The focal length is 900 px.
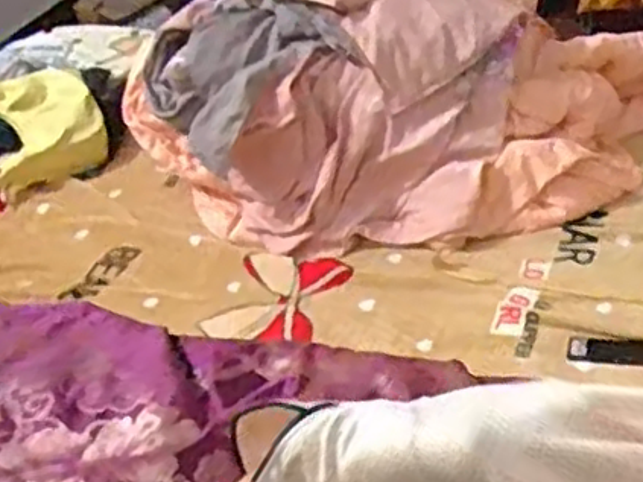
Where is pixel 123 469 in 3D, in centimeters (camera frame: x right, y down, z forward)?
(-21.0, 24.6, 104.6)

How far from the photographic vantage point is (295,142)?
4.756 ft

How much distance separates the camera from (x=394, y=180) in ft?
4.750

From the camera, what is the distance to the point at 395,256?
1.437 m

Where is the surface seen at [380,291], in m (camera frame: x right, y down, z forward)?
(0.091, 0.076, 1.378)

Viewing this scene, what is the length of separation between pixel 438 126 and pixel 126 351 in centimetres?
56.9

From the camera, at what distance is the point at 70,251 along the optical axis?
5.338 feet

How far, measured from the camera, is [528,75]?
1441mm

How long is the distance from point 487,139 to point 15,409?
2.537ft

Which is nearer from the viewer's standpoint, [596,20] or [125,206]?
[125,206]

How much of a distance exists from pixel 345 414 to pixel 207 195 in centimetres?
122.7

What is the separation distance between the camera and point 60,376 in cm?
124.6

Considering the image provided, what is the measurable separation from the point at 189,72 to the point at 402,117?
13.94 inches

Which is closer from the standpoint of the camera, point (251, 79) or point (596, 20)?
point (251, 79)

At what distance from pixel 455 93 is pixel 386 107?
0.379 ft

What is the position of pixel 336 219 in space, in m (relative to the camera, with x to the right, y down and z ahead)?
(0.026, -0.034, 1.454)

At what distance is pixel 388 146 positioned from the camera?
142.2 cm

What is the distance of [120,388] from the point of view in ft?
4.011

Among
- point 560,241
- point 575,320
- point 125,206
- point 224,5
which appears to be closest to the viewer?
point 575,320

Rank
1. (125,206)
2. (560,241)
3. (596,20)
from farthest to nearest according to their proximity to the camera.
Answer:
(596,20) → (125,206) → (560,241)

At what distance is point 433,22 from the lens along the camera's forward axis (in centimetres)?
139.6

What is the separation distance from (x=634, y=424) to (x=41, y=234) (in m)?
1.468
